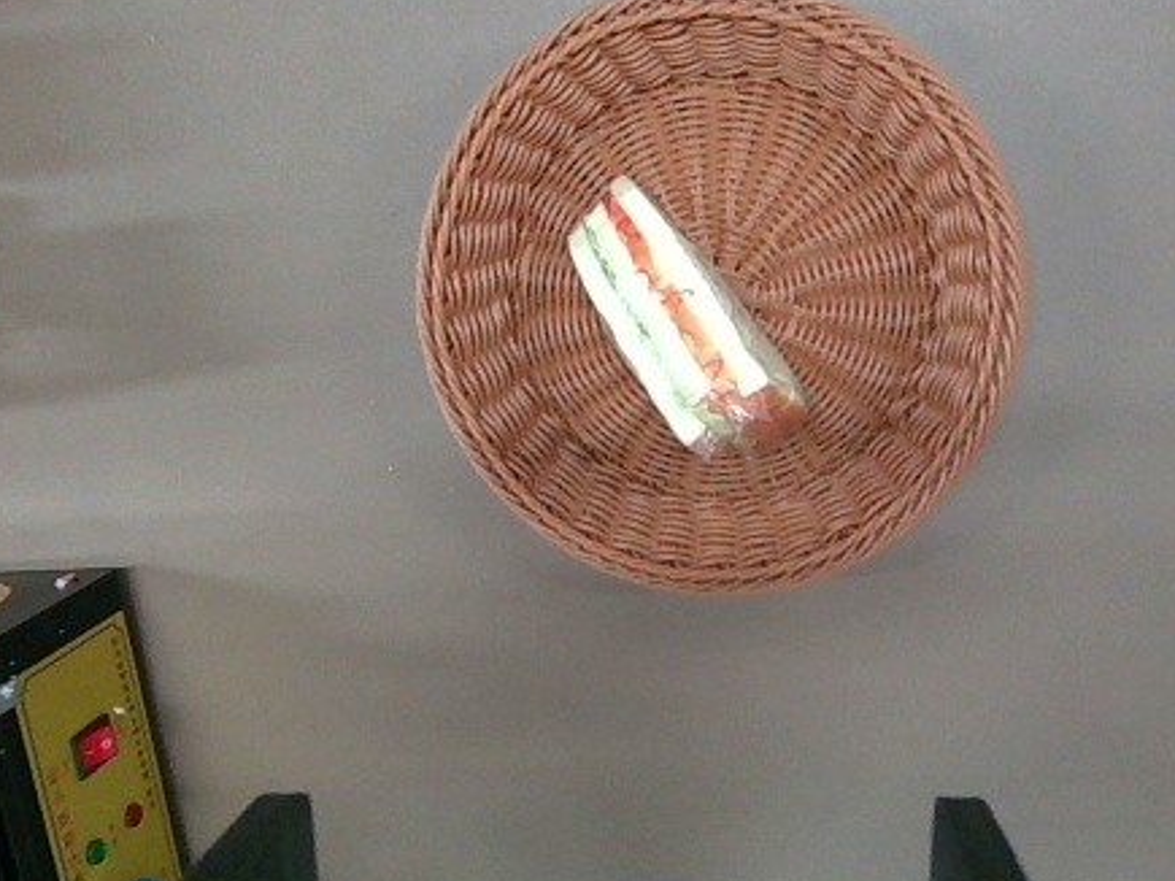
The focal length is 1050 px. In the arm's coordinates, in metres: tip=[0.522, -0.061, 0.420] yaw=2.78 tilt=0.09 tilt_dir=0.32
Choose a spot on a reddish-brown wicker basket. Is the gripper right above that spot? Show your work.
Reddish-brown wicker basket: at (814, 152)
Spot straight below the gripper: (726, 447)
Offset right in the image ≈ 0.040 m
Offset up in the image ≈ 0.127 m
Image right, in the arm's axes = (cos(yaw), sin(yaw)) = (cos(2.78), sin(2.78)) = (-0.935, 0.354)
Image up, in the arm's axes = (-sin(yaw), cos(yaw)) = (-0.354, -0.935)
Move = offset right · image right + offset up · image up = 0.040 · (-0.935, 0.354) + 0.127 · (-0.354, -0.935) = (-0.082, -0.105) m
Goal = tip + move = (0.522, -0.061) + (-0.082, -0.105) = (0.440, -0.166) m
Length of the move = √((-0.082)² + (-0.105)²) = 0.133 m
Lined up (within 0.02 m)? 0.133 ≥ 0.02, so no
